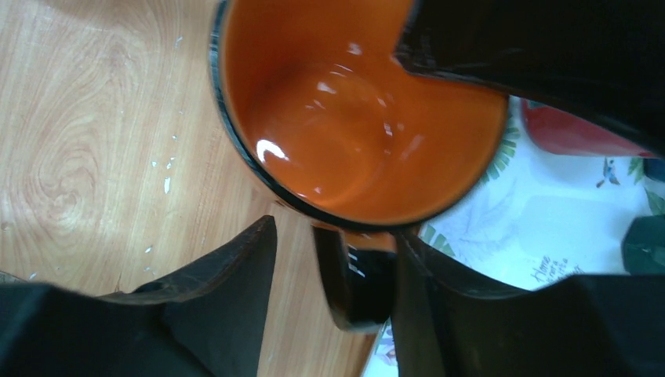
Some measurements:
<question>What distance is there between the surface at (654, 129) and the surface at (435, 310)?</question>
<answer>5.5 cm</answer>
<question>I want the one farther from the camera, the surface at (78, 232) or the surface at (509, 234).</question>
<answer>the surface at (509, 234)</answer>
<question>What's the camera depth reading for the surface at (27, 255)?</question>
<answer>17.0 cm</answer>
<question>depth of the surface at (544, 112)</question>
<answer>24.6 cm</answer>
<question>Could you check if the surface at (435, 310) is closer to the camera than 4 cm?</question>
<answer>nope</answer>
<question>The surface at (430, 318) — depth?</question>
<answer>7.0 cm</answer>
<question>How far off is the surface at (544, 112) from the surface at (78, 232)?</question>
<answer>31.0 cm</answer>
